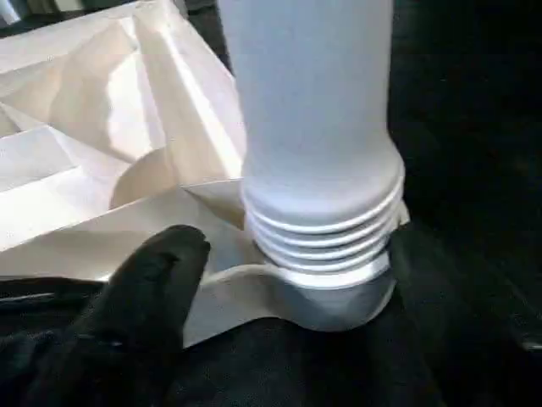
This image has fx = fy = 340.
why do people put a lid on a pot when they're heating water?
the lid keeps heat in, so the water boils faster.
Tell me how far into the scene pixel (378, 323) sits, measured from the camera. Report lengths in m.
Around 0.125 m.
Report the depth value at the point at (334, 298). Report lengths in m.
Around 0.101 m.
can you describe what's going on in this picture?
a white cylinder with ridges near its bottom end stands at the edge of a pale tray split into compartments. dark gripper fingers are close by, and the surroundings are mostly black.
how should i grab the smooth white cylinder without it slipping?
grip it firmly around its sides
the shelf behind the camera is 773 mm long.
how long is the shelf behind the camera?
it's 773 mm long.
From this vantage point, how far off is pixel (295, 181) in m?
Around 0.083 m.
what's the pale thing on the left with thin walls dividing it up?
it looks like a tray or organiser with several compartments.
